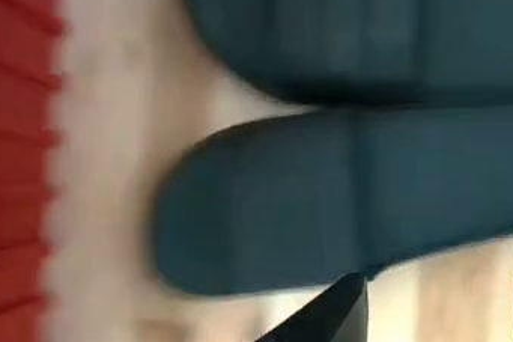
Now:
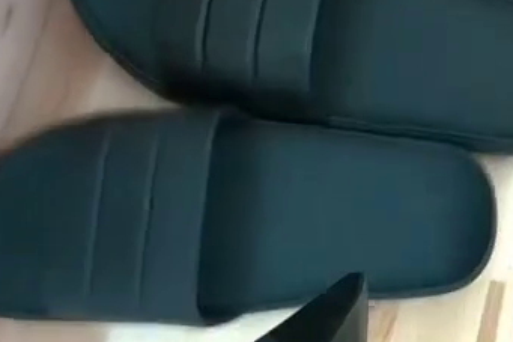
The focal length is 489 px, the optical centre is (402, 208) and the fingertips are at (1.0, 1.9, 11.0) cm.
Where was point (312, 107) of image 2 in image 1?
[410, 90]
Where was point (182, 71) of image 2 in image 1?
[299, 77]
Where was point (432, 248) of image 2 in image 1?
out of view
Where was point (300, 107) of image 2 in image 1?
[400, 92]
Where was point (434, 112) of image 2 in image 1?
[510, 77]
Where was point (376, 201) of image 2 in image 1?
[473, 163]
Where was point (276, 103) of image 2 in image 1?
[380, 91]
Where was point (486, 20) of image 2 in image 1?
out of view
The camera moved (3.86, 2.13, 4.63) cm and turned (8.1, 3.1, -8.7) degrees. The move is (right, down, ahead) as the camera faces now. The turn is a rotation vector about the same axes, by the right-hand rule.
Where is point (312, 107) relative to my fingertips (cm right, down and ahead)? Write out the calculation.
In image 1: (410, 90)
Lens distortion: small
Without the rotation = (410, 90) rotated by (-8.1, -3.1, 8.7) degrees = (396, 161)
Disparity in x = 396 - 312 = 84 px
Pixels from centre = 396 - 402 = -6 px
Depth = (focal length * move right - pixels from centre * move ahead) / disparity = (489 * 3.86 - (-6) * 4.63) / 84 = (1887.54 - (-27.78)) / 84 = 1915.32 / 84 = 22.8 cm
Right of the camera = (x - centre x) * depth / focal length = (312 - 402) * 22.8 / 489 = -4.2 cm
Down from the camera = (y - centre y) * depth / focal length = (107 - 208) * 22.8 / 489 = -4.7 cm
From the fingertips = (right, down, depth) - fingertips = (-4.2, -4.7, 22.8) - (1.0, 1.9, 11.0) = (-5.2, -6.6, 11.8) cm
Is that point where the fingertips would close? no
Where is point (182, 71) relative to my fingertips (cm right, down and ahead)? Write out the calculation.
In image 1: (299, 77)
Lens distortion: small
Without the rotation = (299, 77) rotated by (-8.1, -3.1, 8.7) degrees = (290, 132)
Disparity in x = 290 - 182 = 108 px
Pixels from centre = 290 - 402 = -112 px
Depth = (focal length * move right - pixels from centre * move ahead) / disparity = (489 * 3.86 - (-112) * 4.63) / 108 = (1887.54 - (-518.56)) / 108 = 2406.1 / 108 = 22.3 cm
Right of the camera = (x - centre x) * depth / focal length = (182 - 402) * 22.3 / 489 = -10.0 cm
Down from the camera = (y - centre y) * depth / focal length = (71 - 208) * 22.3 / 489 = -6.2 cm
From the fingertips = (right, down, depth) - fingertips = (-10.0, -6.2, 22.3) - (1.0, 1.9, 11.0) = (-11.0, -8.1, 11.3) cm
Is that point where the fingertips would close? no
